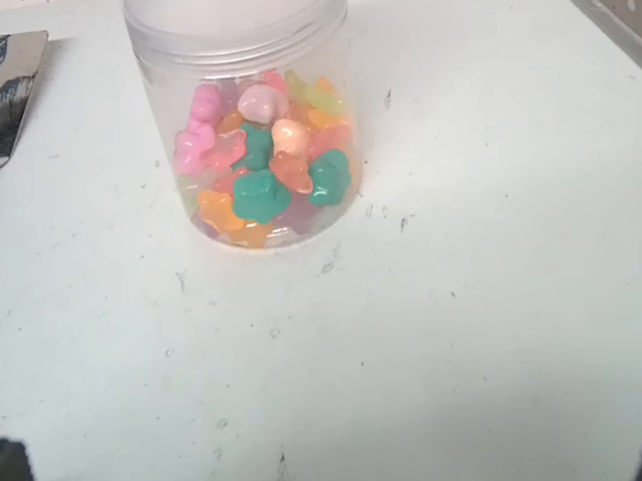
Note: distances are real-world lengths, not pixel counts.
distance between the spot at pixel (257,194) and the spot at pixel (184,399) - 7.4 cm.
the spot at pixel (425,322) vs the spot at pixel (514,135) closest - The spot at pixel (425,322).
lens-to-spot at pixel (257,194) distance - 25.0 cm.
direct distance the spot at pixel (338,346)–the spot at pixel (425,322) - 3.4 cm.
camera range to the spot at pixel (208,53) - 20.2 cm.
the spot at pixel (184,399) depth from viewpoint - 23.2 cm.
